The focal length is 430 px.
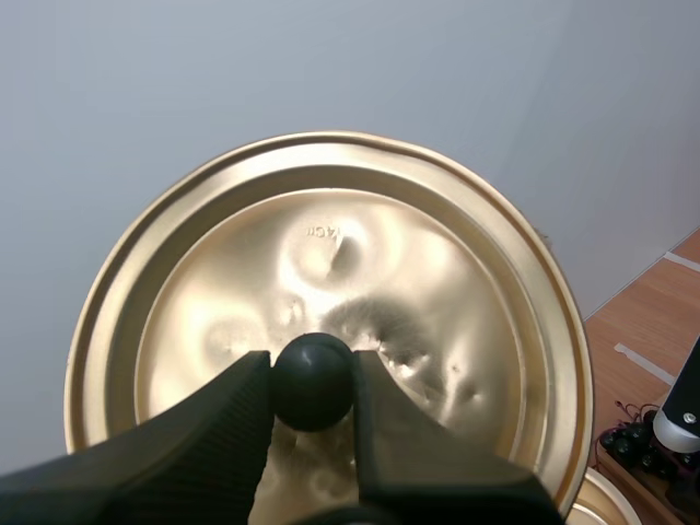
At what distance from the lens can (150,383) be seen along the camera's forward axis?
0.153 m

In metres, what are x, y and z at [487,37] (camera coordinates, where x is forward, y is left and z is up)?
(0.375, -0.115, 0.199)

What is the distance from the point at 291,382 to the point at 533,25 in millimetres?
409

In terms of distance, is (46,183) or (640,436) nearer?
(46,183)

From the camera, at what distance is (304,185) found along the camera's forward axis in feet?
0.528

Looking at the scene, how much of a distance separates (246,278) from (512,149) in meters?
0.365

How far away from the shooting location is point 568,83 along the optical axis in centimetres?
42.8

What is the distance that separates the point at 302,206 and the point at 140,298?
6.8cm

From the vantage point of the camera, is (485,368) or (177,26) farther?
(177,26)

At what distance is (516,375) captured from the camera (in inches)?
5.60

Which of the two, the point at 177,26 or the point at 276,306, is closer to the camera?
the point at 276,306

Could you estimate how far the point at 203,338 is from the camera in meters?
0.152

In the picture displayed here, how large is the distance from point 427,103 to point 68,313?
0.347m

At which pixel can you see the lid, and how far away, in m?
[327,295], 0.151 m

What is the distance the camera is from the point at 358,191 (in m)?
0.159

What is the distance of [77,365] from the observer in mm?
147

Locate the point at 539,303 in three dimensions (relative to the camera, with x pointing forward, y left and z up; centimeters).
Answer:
(13.9, -6.0, -1.4)

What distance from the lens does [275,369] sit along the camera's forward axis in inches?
4.84
